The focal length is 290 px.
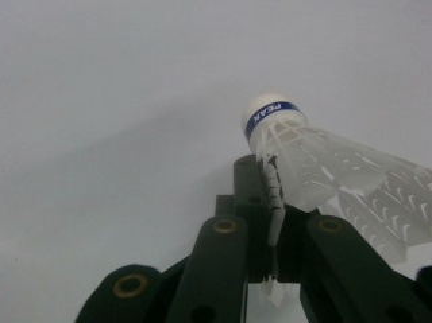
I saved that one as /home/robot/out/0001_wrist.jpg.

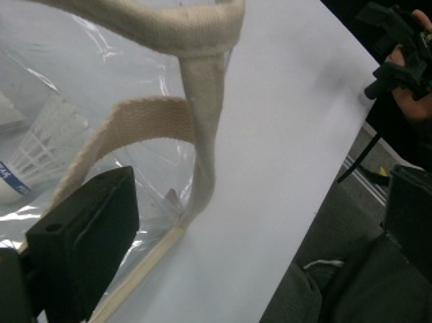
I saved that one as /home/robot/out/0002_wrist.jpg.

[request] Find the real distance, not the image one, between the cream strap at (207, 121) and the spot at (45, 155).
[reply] Roughly 19.4 cm.
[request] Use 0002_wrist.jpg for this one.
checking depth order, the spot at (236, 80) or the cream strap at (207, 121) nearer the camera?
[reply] Should be the cream strap at (207, 121).
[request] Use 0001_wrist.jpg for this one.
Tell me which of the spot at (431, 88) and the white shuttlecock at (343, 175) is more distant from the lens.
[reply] The spot at (431, 88) is more distant.
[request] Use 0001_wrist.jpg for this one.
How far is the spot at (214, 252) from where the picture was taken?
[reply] Approximately 6.4 cm.
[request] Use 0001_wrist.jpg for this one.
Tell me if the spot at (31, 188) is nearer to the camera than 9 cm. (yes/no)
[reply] No
